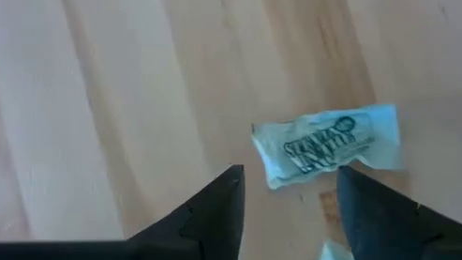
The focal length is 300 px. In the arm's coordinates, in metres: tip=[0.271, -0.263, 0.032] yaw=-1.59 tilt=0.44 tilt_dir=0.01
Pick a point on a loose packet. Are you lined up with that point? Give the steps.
Loose packet: pixel (330, 145)
Where the gripper would land: (289, 175)
Offset right in the picture ≈ 0.017 m
Offset up in the picture ≈ 0.013 m
Picture right, in the arm's axes = (cos(yaw), sin(yaw)) = (cos(-1.59), sin(-1.59)) = (-0.019, -1.000)
Picture up, in the arm's axes = (-sin(yaw), cos(yaw)) = (1.000, -0.019)
Move = offset right · picture right + offset up · picture up = 0.017 · (-0.019, -1.000) + 0.013 · (1.000, -0.019) = (0.013, -0.017) m
Target = tip + move = (0.271, -0.263) + (0.013, -0.017) = (0.284, -0.280) m
Length of the move = √(0.013² + (-0.017)²) = 0.021 m
Lined up (within 0.02 m)? 0.021 ≥ 0.02, so no
